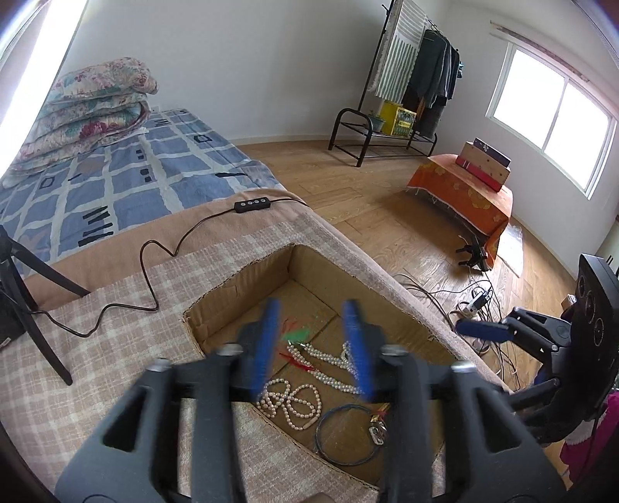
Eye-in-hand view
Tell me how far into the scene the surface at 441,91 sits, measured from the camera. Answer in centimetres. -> 147.6
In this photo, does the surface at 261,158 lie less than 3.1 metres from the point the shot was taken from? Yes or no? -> Yes
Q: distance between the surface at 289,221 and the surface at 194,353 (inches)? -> 10.9
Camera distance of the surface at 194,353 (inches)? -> 8.5
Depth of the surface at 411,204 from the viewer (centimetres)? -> 138.9
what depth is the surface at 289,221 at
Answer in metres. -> 0.424
